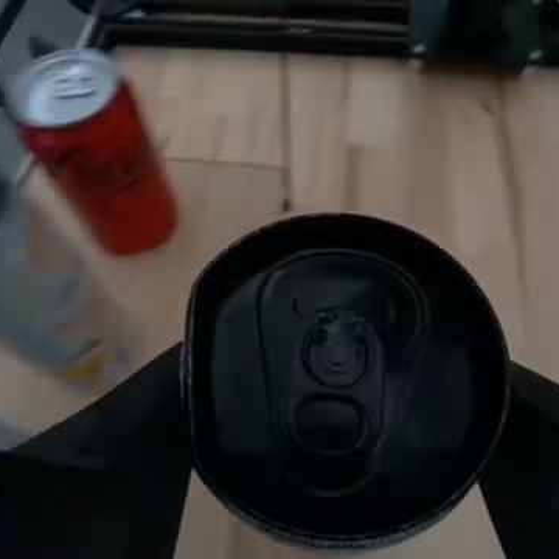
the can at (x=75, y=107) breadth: 5.5 centimetres
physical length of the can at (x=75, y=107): 12.5 centimetres
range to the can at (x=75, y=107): 24.8 centimetres
